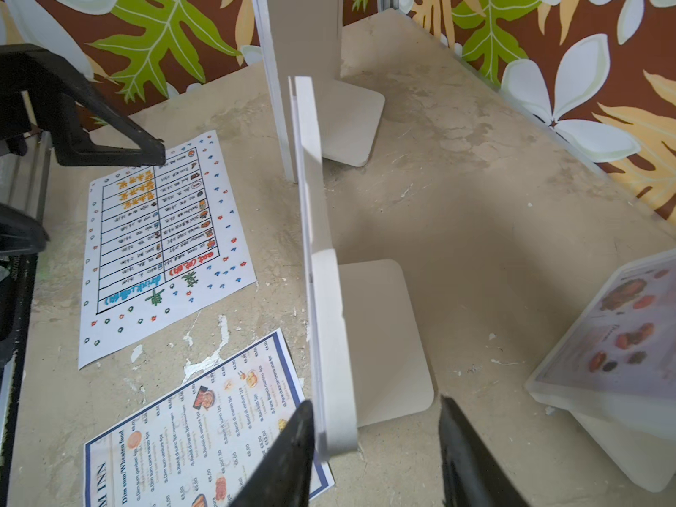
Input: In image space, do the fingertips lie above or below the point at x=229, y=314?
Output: Below.
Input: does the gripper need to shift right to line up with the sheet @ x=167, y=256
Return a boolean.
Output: False
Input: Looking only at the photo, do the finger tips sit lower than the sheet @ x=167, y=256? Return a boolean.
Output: True.
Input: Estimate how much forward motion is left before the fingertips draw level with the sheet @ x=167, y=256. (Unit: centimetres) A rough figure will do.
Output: 27 centimetres.
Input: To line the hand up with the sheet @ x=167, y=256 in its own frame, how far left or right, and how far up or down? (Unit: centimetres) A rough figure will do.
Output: Left: 28 centimetres; down: 8 centimetres.
